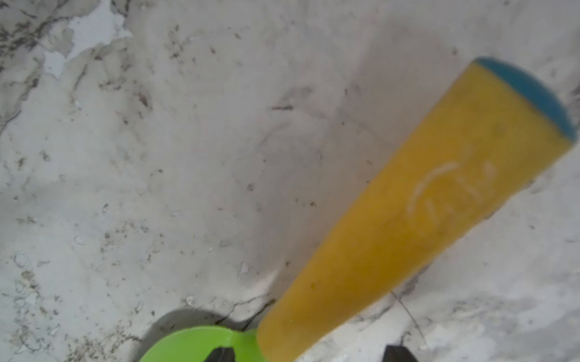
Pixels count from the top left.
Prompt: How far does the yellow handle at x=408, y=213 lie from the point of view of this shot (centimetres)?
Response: It's 6.9 cm away.

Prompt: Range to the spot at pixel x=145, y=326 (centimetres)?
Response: About 12.6 cm from the camera.

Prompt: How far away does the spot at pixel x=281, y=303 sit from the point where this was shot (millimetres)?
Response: 100 mm from the camera.

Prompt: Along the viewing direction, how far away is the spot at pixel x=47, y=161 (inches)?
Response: 4.6 in or so.

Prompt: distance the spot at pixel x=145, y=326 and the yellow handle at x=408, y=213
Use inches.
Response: That's roughly 4.4 in.

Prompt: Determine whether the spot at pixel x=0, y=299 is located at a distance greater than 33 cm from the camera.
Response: no

